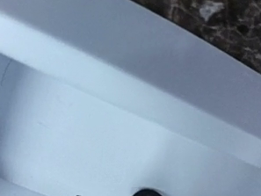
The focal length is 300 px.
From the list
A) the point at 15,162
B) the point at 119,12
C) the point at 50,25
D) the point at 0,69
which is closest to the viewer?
the point at 50,25

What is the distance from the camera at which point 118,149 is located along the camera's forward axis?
0.099m

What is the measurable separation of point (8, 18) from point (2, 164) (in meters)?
0.083

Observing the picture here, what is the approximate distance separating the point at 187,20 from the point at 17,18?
0.171 feet

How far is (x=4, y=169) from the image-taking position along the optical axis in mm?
106

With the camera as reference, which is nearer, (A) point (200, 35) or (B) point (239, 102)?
(B) point (239, 102)

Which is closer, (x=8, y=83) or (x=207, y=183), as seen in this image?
(x=8, y=83)

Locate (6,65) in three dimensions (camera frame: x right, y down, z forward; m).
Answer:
(-0.037, -0.010, 0.084)

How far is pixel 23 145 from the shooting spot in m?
0.099

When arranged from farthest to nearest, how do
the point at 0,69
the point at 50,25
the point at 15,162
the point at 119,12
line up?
the point at 15,162 → the point at 0,69 → the point at 119,12 → the point at 50,25

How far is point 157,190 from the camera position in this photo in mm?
110

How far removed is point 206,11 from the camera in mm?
77

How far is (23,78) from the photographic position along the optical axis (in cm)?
8.6

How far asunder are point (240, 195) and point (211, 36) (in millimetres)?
70

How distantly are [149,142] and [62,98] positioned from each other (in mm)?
31

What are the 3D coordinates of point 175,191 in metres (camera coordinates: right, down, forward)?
(0.017, 0.036, 0.111)

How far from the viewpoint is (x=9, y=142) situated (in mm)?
99

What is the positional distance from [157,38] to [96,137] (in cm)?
4.7

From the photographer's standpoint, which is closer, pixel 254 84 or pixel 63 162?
pixel 254 84

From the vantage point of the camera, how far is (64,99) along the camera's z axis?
89 millimetres

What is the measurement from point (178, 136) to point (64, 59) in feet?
0.211

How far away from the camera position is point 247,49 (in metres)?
0.083

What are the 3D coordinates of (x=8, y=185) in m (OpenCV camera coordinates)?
(-0.048, 0.034, 0.108)
